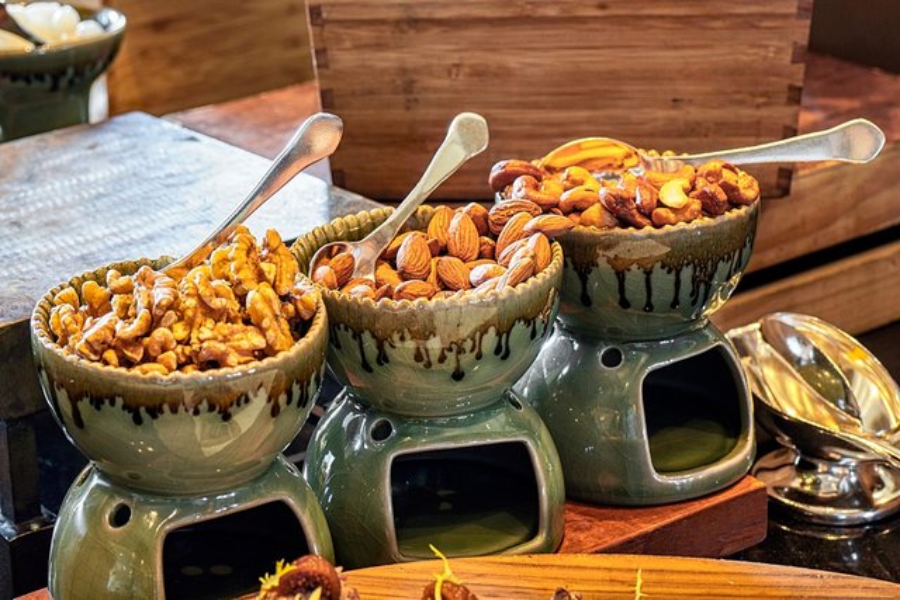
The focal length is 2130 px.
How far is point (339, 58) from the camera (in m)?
1.368
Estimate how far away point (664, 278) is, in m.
1.039
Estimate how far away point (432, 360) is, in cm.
95.4
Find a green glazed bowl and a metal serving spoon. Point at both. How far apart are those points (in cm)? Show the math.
Green glazed bowl: at (177, 408), depth ≈ 88.9 cm
Metal serving spoon: at (779, 151), depth ≈ 107.0 cm
Gap in the image plane ≈ 30.3 cm
Depth gap = 107.0 - 88.9 = 18.1 cm
Total distance = √(gap in the image plane² + depth gap²) = √(30.3² + 18.1²) = 35.3 cm
